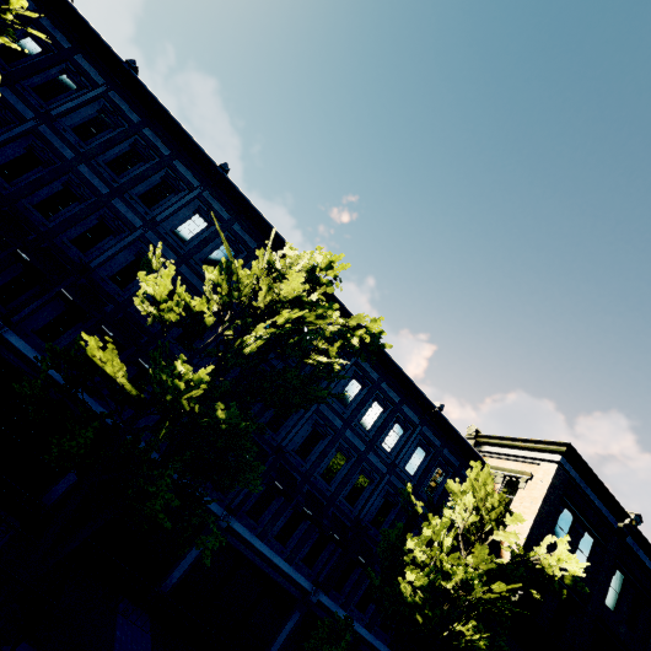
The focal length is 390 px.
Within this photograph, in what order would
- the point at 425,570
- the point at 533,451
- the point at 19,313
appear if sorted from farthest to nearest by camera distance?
the point at 533,451 > the point at 19,313 > the point at 425,570

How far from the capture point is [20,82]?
15.1m

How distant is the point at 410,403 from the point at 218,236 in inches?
473

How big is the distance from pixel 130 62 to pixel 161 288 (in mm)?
12609

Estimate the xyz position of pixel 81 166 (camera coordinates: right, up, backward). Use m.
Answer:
(-9.07, 5.91, -15.37)

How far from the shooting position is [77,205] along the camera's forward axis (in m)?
15.2

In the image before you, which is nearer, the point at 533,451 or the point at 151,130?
the point at 151,130

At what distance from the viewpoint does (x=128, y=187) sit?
624 inches

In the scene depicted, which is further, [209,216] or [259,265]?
[209,216]

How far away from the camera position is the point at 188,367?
26.7 ft

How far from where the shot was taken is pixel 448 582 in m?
11.2

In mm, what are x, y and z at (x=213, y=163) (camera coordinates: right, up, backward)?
(-4622, 6688, -16836)

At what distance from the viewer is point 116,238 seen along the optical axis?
15512 mm

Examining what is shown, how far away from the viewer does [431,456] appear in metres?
19.7

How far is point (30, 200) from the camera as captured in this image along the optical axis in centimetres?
1459

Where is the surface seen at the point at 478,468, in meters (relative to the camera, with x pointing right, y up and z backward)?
(5.20, -4.86, -12.90)

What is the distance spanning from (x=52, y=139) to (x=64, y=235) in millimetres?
3601

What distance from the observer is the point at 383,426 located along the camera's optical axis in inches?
735

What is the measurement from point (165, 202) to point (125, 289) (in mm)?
3975

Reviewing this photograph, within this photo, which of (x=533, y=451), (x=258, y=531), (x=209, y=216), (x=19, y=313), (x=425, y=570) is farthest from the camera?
(x=533, y=451)

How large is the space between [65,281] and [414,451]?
16494mm

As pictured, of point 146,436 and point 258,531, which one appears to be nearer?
point 146,436

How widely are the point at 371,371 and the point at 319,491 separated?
5.95 metres
